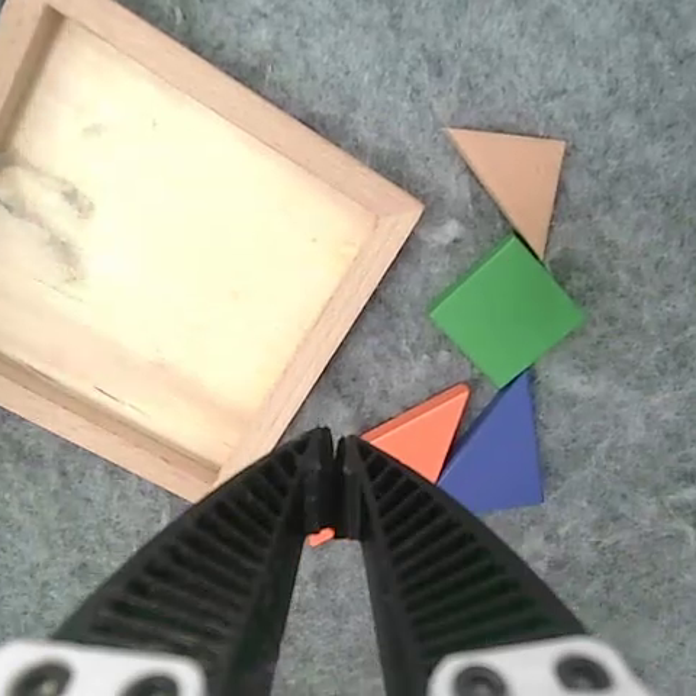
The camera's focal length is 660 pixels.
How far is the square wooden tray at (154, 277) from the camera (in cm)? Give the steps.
Physical size ≈ 12.4 cm
Edges: (20, 415), (231, 80)
Size in the image = √((231 − 20)² + (415 − 80)²) = 396 px
Distance = focal length × physical size ÷ size in the image = 660 × 12.4 ÷ 396 = 20.7 cm
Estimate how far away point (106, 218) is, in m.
0.202
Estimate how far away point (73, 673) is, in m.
0.072
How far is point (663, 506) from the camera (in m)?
0.243
